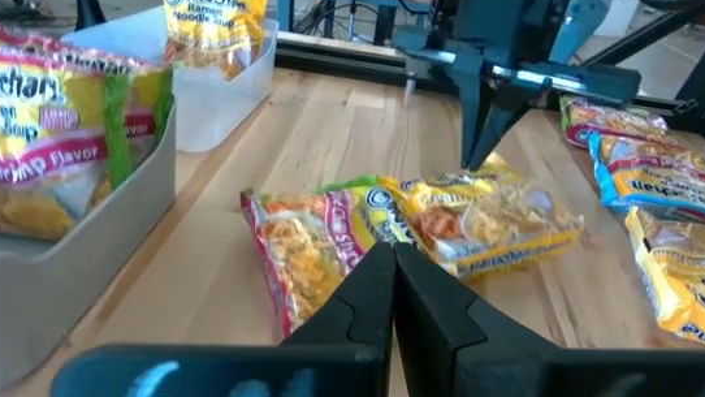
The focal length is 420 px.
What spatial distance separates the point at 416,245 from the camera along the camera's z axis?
0.270m

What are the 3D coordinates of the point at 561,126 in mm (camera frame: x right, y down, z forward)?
(272, -93, 541)

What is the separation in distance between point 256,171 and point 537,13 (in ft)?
0.829

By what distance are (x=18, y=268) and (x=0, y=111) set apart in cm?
9.5

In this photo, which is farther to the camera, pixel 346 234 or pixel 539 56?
pixel 539 56

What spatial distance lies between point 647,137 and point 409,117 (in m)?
0.262

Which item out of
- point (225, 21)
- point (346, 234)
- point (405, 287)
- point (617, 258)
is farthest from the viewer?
point (225, 21)

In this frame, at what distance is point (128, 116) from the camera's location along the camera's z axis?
0.265 meters

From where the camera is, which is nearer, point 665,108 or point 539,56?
point 539,56

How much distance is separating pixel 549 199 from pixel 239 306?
0.235 metres

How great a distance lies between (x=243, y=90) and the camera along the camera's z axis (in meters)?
0.423

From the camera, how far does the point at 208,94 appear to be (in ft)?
1.208

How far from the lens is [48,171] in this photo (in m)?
0.229

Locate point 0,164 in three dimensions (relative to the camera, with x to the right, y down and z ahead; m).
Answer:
(-0.191, -0.018, 0.228)

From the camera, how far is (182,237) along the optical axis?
0.968 ft

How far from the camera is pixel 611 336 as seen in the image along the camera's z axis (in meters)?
0.265

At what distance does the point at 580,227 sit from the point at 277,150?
0.885ft

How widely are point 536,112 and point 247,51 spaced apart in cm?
38.9

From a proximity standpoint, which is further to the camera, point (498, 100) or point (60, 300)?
point (498, 100)

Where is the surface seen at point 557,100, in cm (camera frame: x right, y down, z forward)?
(28.5, -13.6, 57.7)

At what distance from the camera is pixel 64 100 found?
219 millimetres

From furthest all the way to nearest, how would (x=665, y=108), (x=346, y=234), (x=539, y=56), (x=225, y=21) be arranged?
1. (x=665, y=108)
2. (x=225, y=21)
3. (x=539, y=56)
4. (x=346, y=234)

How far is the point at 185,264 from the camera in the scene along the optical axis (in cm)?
27.5
